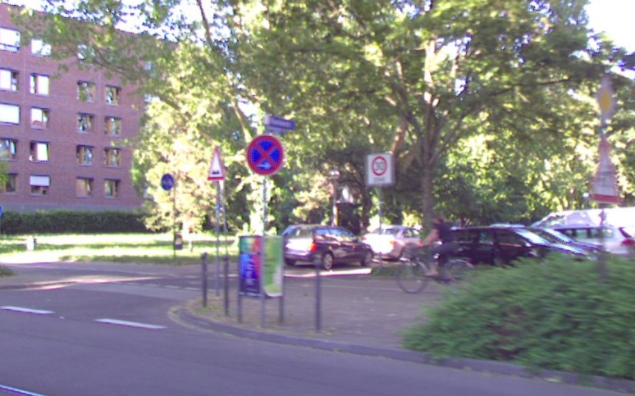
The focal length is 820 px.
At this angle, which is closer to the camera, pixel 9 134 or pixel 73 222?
pixel 73 222

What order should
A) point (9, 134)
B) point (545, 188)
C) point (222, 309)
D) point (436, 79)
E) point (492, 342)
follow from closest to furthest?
point (492, 342), point (222, 309), point (436, 79), point (9, 134), point (545, 188)

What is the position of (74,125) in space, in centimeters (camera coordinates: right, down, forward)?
(-2318, -665, 7682)

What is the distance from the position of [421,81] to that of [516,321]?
14941 mm

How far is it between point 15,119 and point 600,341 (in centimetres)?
7081

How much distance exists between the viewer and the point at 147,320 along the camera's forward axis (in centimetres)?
1342

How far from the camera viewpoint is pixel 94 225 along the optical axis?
225ft

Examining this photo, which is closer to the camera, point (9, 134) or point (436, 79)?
point (436, 79)

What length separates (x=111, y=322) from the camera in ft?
42.1

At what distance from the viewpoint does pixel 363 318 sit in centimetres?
1275

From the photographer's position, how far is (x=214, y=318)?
12.7 metres

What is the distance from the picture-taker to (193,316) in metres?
13.1

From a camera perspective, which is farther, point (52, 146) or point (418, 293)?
point (52, 146)

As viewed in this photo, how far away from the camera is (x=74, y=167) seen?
252ft

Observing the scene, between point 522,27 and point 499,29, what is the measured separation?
2.08 feet

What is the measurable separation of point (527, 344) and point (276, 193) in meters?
33.1

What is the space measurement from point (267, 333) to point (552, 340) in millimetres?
3863

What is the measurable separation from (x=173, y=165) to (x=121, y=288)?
130 feet

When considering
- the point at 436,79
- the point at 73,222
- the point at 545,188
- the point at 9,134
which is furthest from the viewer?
the point at 545,188

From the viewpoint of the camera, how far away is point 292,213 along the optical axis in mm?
78411

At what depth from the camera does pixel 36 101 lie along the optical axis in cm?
7359

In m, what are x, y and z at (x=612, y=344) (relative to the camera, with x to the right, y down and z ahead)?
(2.86, 1.39, 8.11)

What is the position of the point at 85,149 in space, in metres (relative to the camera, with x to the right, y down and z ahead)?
(-22.35, -4.52, 77.65)
